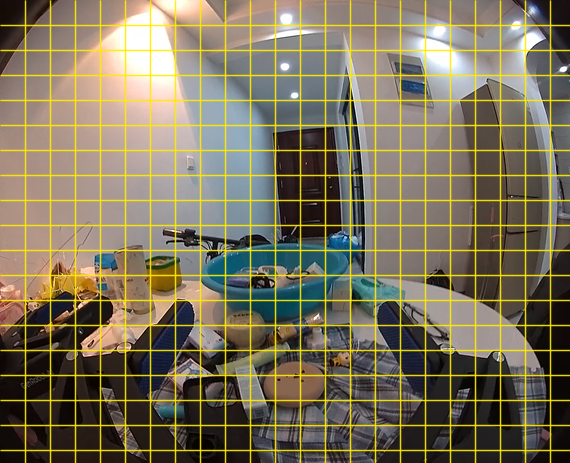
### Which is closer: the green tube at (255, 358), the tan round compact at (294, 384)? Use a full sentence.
Weighing the green tube at (255, 358) against the tan round compact at (294, 384) for camera distance, the nearer is the tan round compact.

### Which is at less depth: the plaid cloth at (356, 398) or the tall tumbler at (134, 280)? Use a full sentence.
Between the plaid cloth at (356, 398) and the tall tumbler at (134, 280), the one that comes first in depth is the plaid cloth.

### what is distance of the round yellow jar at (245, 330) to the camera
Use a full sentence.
The round yellow jar at (245, 330) appears at a camera distance of 0.326 metres.

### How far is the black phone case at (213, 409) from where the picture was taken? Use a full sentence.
Along the camera's viewing axis, the black phone case at (213, 409) is 0.205 metres out.

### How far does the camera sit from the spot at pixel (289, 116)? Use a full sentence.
The spot at pixel (289, 116) lies at roughly 3.786 metres from the camera.

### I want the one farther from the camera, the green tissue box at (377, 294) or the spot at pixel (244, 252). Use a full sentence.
Checking the green tissue box at (377, 294) against the spot at pixel (244, 252), the farther from the camera turns out to be the spot at pixel (244, 252).

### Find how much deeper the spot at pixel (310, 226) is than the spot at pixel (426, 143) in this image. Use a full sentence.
Seen from the camera, the spot at pixel (310, 226) lies further off than the spot at pixel (426, 143) by about 3.023 metres.

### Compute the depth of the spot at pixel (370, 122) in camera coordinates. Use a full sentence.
The z-distance from the camera to the spot at pixel (370, 122) is 1.359 metres.

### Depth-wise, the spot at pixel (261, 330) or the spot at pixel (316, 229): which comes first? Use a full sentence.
Between the spot at pixel (261, 330) and the spot at pixel (316, 229), the lens is nearest to the spot at pixel (261, 330).

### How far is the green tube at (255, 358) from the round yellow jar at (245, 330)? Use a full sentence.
The estimated distance from the round yellow jar at (245, 330) to the green tube at (255, 358) is 0.050 metres.

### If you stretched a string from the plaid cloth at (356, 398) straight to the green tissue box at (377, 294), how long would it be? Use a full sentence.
The direct distance between the plaid cloth at (356, 398) and the green tissue box at (377, 294) works out to 0.241 metres.

